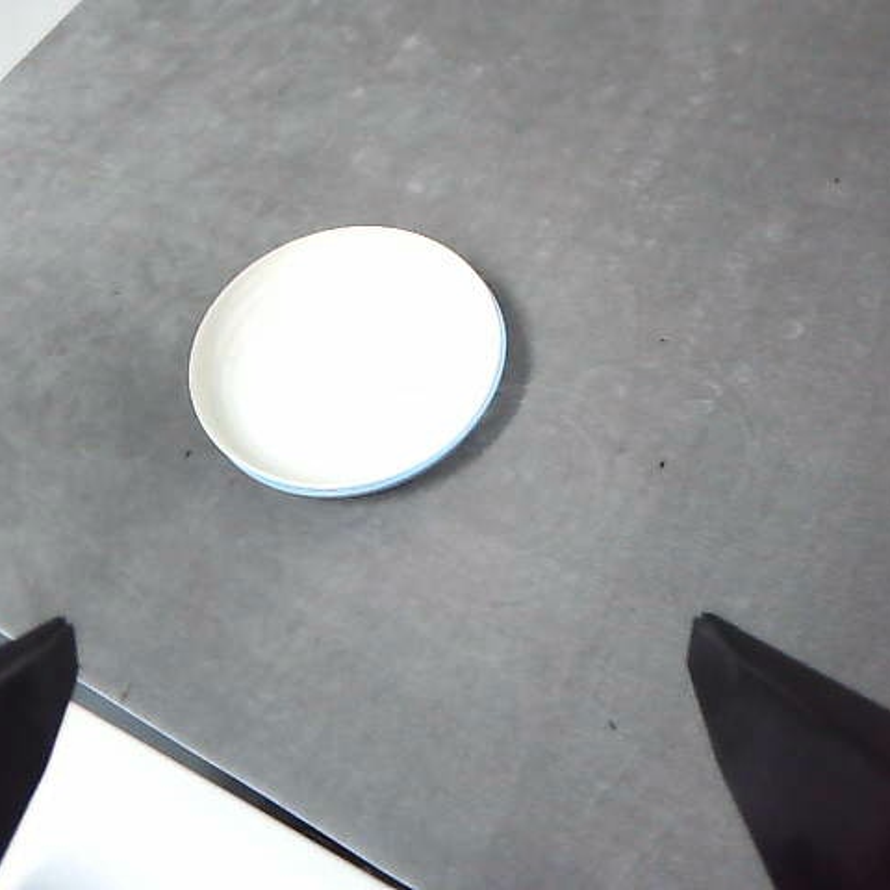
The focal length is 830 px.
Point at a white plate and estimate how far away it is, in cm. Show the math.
Position in the image: (340, 355)
Edges: (240, 469), (455, 254)
Apparent span = √((455 − 240)² + (469 − 254)²) = 304 px
True span ≈ 20.1 cm
Depth = focal length × true span ÷ apparent span = 830 × 20.1 ÷ 304 = 54.9 cm
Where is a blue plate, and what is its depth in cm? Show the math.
Position in the image: (488, 397)
Edges: (223, 454), (472, 267)
Apparent span = √((472 − 223)² + (454 − 267)²) = 311 px
True span ≈ 20.1 cm
Depth = focal length × true span ÷ apparent span = 830 × 20.1 ÷ 311 = 53.6 cm
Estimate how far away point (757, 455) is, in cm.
46.1
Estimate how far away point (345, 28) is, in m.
0.768
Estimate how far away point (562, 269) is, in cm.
56.2
